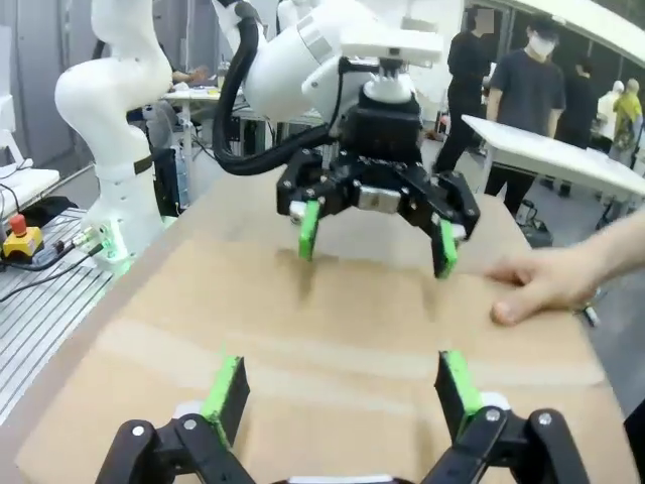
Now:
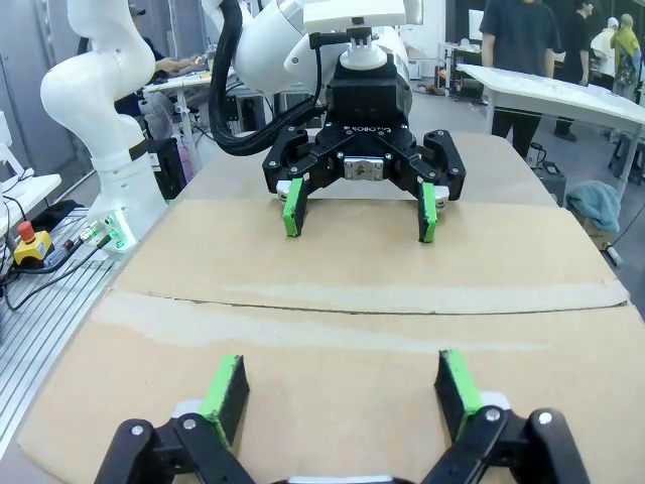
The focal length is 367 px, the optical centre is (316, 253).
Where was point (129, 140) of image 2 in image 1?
[135, 154]
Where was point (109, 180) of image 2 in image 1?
[109, 190]
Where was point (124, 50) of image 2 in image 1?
[142, 60]
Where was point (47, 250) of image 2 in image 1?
[37, 247]
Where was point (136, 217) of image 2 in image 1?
[131, 230]
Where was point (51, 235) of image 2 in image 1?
[42, 232]
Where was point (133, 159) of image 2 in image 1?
[137, 173]
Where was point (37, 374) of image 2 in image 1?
[16, 373]
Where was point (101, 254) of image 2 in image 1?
[91, 261]
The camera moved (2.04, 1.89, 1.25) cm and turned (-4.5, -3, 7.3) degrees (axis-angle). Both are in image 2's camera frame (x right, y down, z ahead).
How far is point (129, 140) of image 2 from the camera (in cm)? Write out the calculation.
Match in image 1: (135, 154)
Lens distortion: too large to triangulate
Depth ~ 65.6 cm
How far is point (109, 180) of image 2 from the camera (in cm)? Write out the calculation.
Match in image 1: (109, 190)
Lens distortion: too large to triangulate
Depth ~ 68.3 cm
